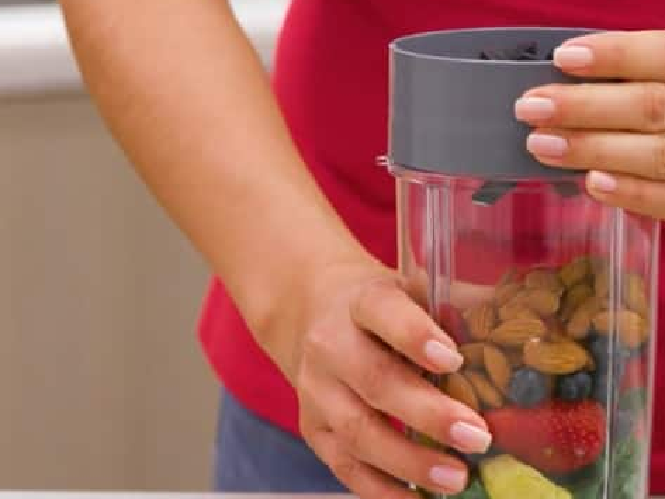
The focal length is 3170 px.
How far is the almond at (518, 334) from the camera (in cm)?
106.3
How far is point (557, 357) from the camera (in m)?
1.070
